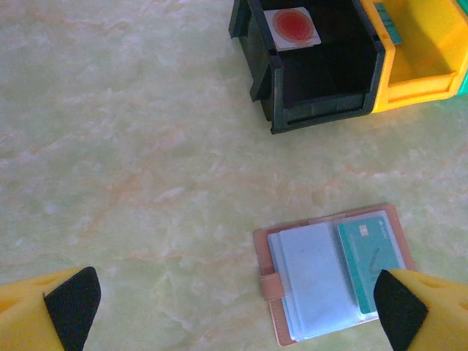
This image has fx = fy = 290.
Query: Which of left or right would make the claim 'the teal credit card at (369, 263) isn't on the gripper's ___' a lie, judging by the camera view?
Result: right
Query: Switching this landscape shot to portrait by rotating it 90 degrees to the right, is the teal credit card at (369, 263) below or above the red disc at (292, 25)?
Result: below
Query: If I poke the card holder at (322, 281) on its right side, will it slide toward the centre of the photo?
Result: yes
